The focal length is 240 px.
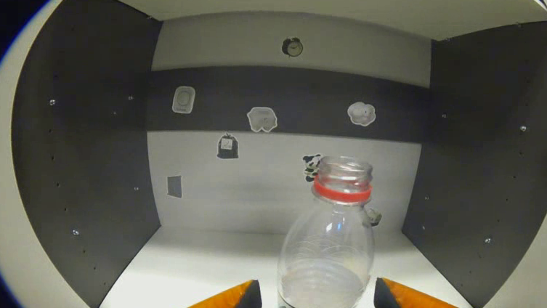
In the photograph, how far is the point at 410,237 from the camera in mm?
369

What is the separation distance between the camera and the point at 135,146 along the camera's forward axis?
0.335m

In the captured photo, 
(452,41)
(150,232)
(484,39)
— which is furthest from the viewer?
(150,232)

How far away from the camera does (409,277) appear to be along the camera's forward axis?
10.25 inches

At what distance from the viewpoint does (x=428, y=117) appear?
0.348 m

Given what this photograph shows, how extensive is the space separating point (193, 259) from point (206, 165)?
0.175 metres

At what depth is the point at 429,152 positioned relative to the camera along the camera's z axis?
0.341 m

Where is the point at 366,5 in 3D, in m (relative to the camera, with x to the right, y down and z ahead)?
(0.122, -0.261, 0.263)

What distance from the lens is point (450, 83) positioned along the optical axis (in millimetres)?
280

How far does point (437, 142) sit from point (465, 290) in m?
0.278

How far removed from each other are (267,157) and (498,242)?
36.6 cm

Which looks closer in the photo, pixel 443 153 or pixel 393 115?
pixel 443 153

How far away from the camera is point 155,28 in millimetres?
312

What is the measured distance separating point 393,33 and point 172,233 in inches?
23.02

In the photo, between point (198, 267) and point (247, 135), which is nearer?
point (198, 267)

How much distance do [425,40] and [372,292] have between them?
1.653 ft

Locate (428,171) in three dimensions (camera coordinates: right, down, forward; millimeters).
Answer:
(268, 31, 338)

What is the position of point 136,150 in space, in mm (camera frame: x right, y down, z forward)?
(-229, -13, 337)

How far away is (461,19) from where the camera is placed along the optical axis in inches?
7.80

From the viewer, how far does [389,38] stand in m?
0.334

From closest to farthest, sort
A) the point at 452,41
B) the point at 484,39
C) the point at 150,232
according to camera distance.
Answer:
1. the point at 484,39
2. the point at 452,41
3. the point at 150,232

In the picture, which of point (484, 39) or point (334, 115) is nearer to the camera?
point (484, 39)

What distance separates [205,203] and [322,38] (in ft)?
1.244
